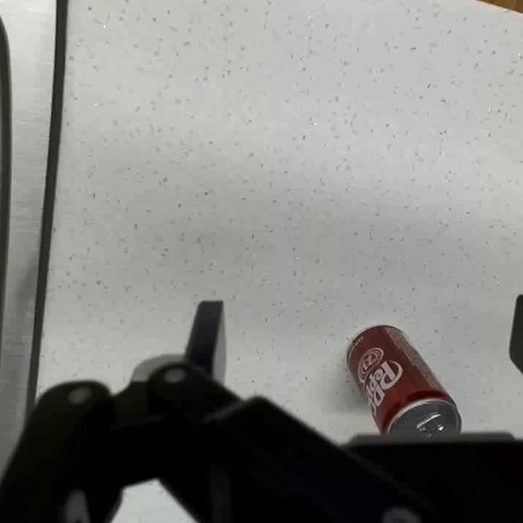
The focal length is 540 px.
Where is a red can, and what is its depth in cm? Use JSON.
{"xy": [412, 403], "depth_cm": 36.6}
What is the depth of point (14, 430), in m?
0.45
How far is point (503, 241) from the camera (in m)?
0.45
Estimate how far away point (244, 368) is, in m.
0.46
